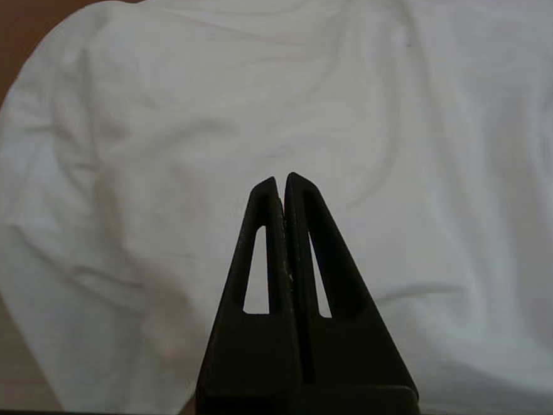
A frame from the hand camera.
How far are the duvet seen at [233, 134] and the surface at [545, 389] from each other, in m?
Approximately 0.21 m.
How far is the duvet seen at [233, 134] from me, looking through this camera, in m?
Approximately 0.26 m.
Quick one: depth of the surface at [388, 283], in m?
Approximately 0.21 m.
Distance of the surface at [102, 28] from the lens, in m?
Approximately 0.32 m.
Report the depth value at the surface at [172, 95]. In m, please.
Approximately 0.28 m.
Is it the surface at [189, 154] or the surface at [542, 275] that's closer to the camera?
The surface at [542, 275].
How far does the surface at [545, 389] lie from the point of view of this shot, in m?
Approximately 0.20 m.
